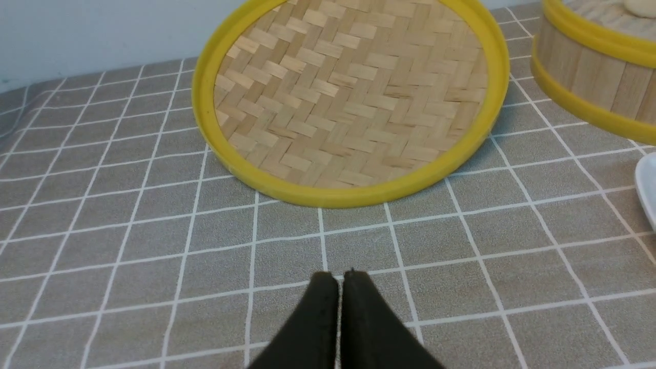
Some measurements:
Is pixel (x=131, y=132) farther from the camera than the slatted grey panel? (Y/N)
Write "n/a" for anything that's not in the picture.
n/a

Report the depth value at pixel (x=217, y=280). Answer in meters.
0.297 m

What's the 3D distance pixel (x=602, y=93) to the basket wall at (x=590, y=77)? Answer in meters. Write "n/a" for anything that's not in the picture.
0.016 m

